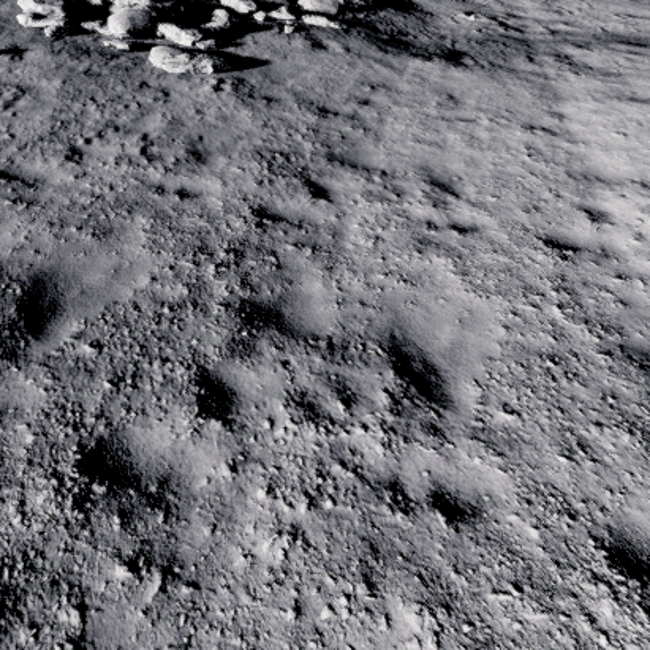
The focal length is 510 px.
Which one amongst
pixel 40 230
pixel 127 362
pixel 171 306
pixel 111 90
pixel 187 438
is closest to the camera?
pixel 187 438

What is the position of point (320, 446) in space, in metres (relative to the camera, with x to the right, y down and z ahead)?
(-0.02, 1.03, 4.50)

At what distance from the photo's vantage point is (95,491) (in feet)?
14.0

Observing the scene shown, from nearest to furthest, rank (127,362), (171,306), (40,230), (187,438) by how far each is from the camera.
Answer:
(187,438), (127,362), (171,306), (40,230)

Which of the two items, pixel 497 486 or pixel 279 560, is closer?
pixel 279 560

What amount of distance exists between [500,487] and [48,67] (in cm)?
1272

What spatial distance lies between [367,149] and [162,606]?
762cm

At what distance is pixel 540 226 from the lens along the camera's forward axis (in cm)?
684

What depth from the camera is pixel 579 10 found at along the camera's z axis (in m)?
18.7

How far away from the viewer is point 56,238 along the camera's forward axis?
22.5 feet

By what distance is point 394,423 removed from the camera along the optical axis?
4.62m

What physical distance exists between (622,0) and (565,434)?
90.2 ft

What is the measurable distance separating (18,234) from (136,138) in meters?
3.11

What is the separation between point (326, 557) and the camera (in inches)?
150

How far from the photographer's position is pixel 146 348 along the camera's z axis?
5.40m

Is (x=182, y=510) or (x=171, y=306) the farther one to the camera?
(x=171, y=306)

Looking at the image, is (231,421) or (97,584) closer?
(97,584)

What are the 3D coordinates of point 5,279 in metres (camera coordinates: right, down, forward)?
(-3.70, -0.57, 6.22)

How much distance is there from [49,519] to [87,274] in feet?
10.2

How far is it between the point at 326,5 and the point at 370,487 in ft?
56.0

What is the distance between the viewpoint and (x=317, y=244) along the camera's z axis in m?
6.84

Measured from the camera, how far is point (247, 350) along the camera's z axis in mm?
5384

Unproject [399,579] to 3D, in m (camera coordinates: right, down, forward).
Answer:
(0.53, 1.75, 3.66)
